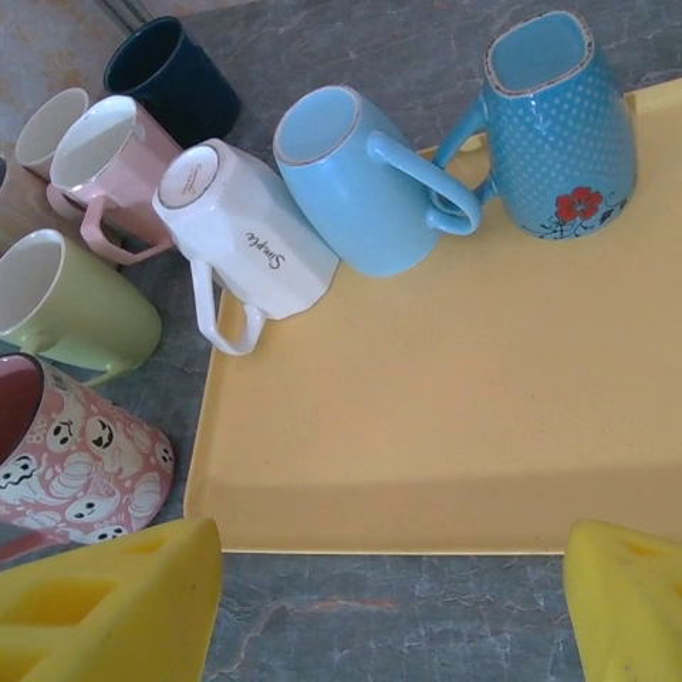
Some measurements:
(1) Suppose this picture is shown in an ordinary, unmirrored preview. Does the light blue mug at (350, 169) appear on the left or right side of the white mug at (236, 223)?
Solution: right
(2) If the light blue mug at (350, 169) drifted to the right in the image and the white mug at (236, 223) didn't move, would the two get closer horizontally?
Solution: no
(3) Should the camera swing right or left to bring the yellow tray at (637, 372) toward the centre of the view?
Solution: right
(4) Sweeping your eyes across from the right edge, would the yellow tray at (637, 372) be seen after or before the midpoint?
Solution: before
